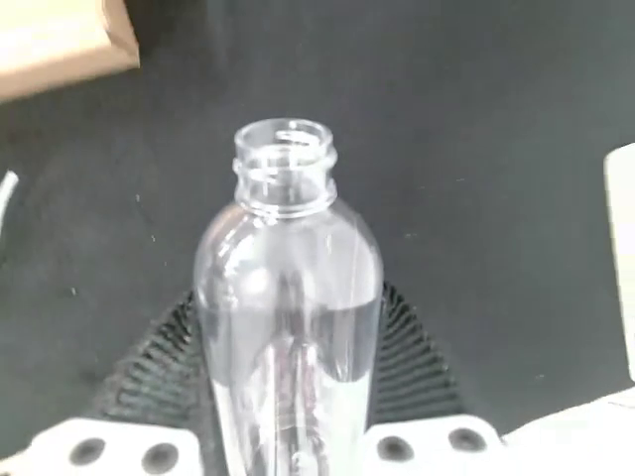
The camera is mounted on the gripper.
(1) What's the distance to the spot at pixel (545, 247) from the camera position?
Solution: I'd estimate 26.8 cm.
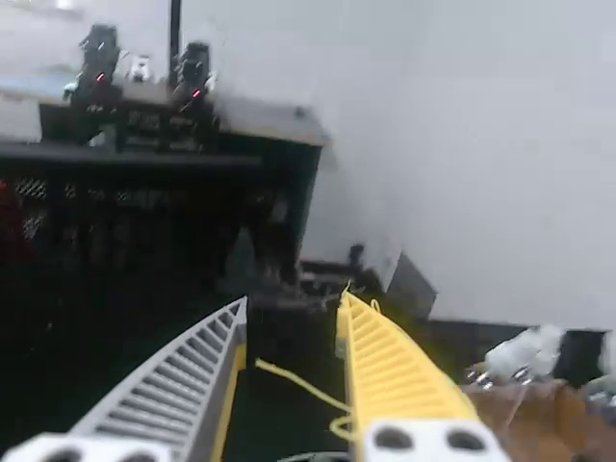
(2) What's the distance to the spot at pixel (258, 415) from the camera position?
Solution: I'd estimate 39.8 cm.
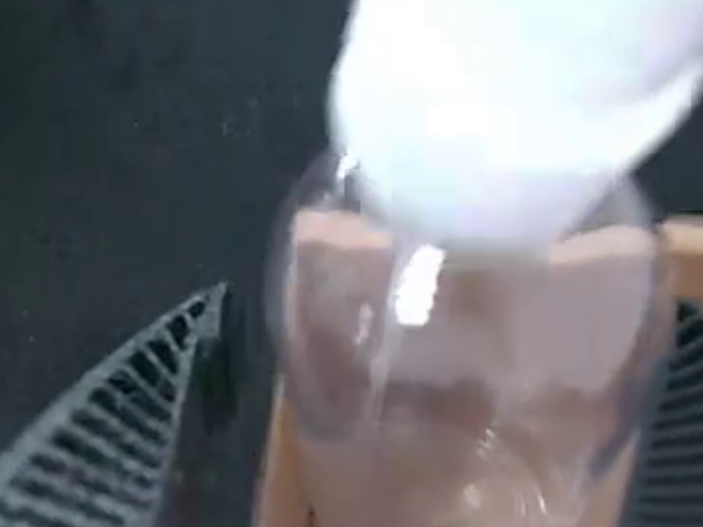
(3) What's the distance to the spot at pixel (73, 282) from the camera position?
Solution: I'd estimate 18.2 cm.
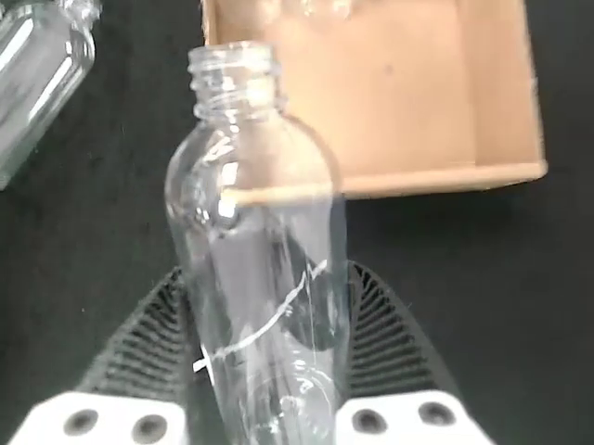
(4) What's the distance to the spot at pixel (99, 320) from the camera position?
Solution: I'd estimate 22.8 cm.
